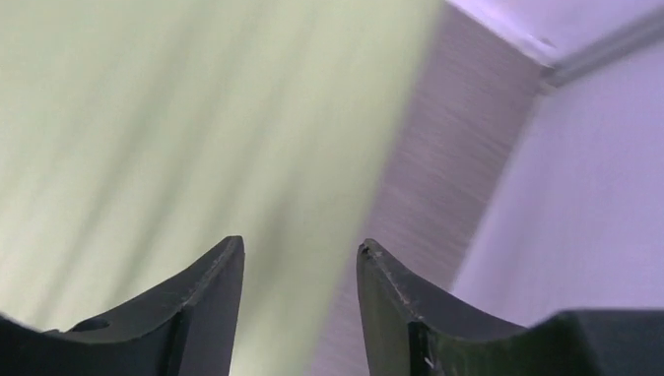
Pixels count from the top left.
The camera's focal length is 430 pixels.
Range to the blurred green shell at column 120, row 121?

22.6 cm

need distance the blurred green shell at column 120, row 121 to the point at column 128, row 332

19.0 cm

nearer the camera? the point at column 597, row 11 or the point at column 65, row 263

the point at column 65, row 263

Compute the depth of the point at column 123, row 84 in camera coordinates.

23.0 cm

Tell me the distance from the viewpoint to the point at column 391, row 235.

52.3 cm

What depth does the camera see the point at column 128, row 332 at?

6.6 cm

How far from the camera would you say the point at column 253, row 344 is?

22.8 cm

Compute the depth of the point at column 222, row 337 in camera coordinates.

11.0 cm

